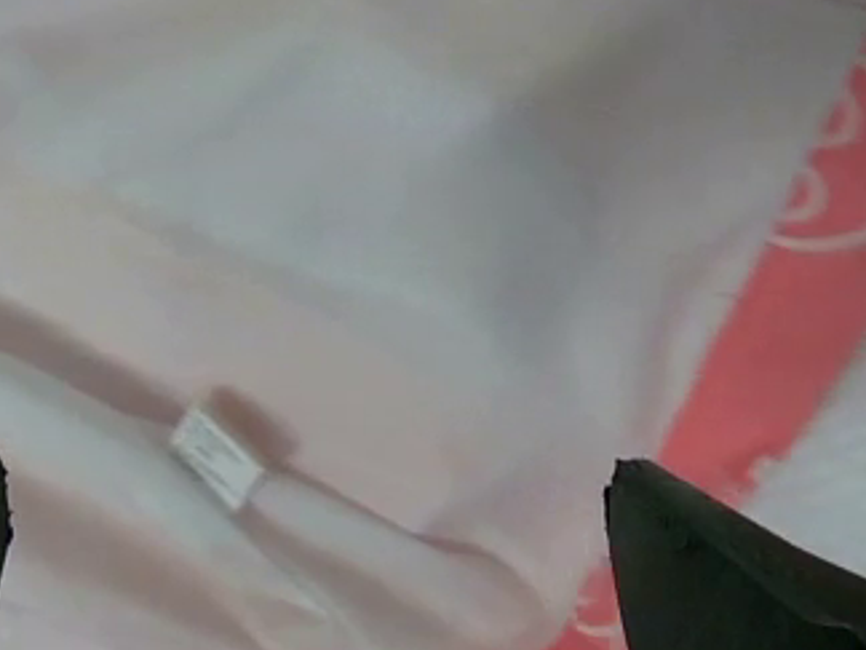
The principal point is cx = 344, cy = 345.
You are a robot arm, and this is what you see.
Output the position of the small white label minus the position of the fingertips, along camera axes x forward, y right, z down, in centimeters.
(14.5, -3.1, 1.2)

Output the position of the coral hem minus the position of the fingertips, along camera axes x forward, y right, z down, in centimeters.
(7.2, 9.8, -2.3)

